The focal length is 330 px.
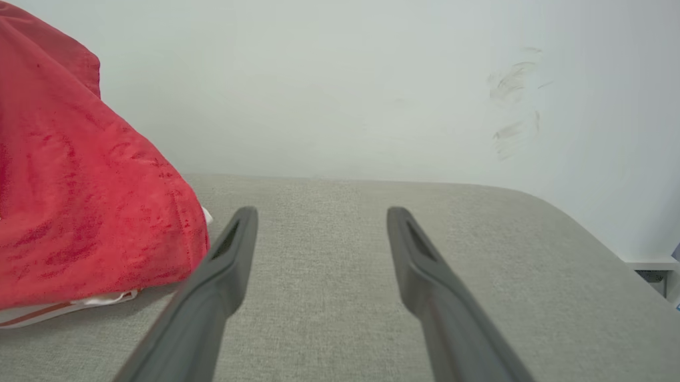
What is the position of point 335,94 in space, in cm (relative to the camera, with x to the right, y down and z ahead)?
(-0.8, -17.2, 57.9)

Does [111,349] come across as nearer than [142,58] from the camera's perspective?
Yes

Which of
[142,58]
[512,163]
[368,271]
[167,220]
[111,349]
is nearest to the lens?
[111,349]

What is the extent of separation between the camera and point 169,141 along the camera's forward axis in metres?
0.599

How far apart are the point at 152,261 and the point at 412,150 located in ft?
1.676

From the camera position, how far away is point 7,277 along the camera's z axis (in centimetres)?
18.3

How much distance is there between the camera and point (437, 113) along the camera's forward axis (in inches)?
23.91

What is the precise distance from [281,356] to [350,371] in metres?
0.044

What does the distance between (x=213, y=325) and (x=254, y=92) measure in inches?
21.74

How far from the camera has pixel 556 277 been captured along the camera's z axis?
0.986 ft

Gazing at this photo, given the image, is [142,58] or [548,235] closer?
[548,235]

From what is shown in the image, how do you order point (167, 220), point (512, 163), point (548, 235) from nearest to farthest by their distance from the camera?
point (167, 220)
point (548, 235)
point (512, 163)

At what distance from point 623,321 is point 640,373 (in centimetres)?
5.2

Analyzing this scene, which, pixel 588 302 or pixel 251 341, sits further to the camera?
pixel 588 302

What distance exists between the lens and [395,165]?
649mm

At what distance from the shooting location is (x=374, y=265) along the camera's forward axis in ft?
0.936

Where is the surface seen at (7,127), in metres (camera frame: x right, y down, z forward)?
(-0.262, -0.051, 0.231)

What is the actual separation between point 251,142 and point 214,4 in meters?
0.232

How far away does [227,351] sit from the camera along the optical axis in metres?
0.201

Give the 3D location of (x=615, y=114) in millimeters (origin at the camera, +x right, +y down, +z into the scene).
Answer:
(520, -145, 633)

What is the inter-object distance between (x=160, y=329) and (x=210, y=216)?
268 mm

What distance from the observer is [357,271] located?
0.275 m

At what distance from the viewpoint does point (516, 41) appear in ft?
1.838
